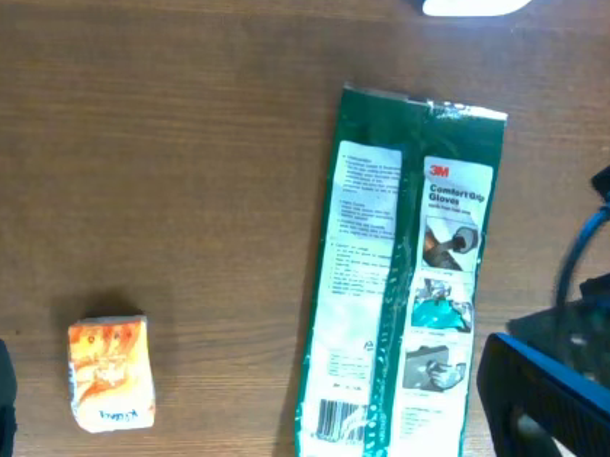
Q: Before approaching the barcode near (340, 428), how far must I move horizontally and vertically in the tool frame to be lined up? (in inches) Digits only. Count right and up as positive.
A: +2.7, -9.6
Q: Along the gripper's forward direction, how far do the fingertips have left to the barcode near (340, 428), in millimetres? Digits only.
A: 173
